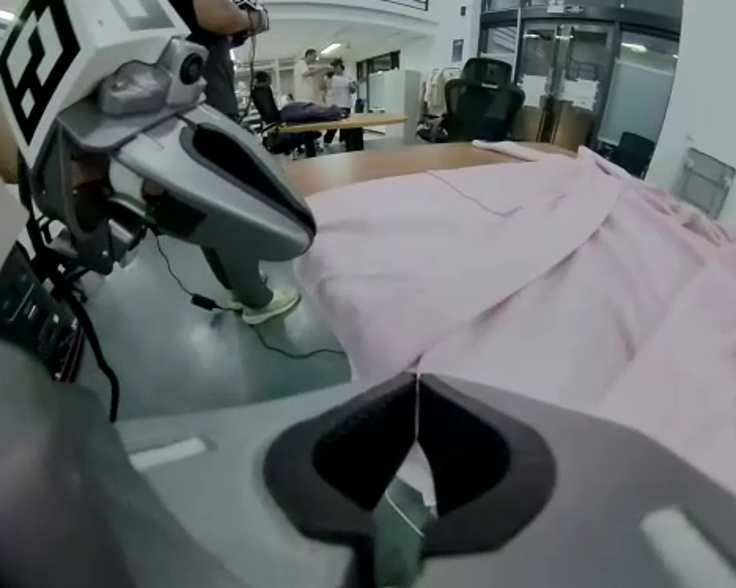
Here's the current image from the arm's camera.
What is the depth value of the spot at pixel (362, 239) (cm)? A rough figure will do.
21
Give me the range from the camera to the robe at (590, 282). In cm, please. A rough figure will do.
15
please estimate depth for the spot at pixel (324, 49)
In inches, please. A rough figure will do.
163
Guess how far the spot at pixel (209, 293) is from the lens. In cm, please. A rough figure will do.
140
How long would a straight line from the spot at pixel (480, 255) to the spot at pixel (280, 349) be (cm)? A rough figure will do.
107
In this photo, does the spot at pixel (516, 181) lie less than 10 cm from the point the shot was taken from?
nope
